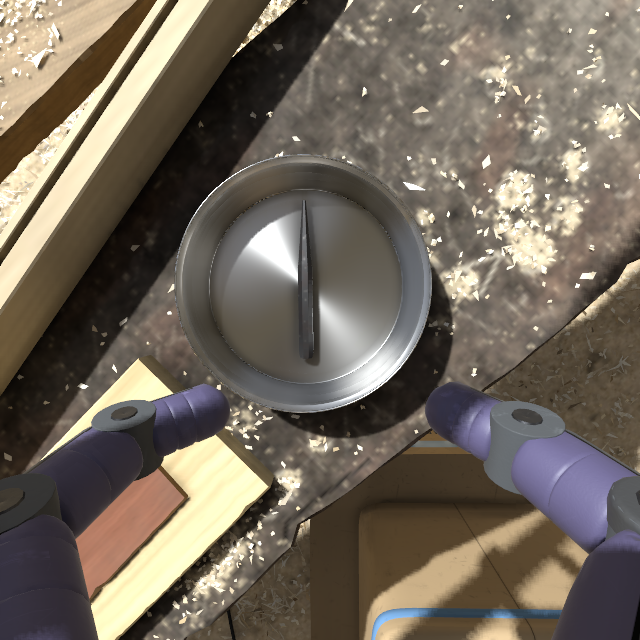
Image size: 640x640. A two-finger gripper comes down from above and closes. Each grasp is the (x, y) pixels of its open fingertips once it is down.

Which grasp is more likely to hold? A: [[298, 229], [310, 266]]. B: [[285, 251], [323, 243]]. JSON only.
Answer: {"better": "B", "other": "too_narrow"}

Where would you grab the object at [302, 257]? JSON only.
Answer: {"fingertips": [[283, 279], [329, 278]]}

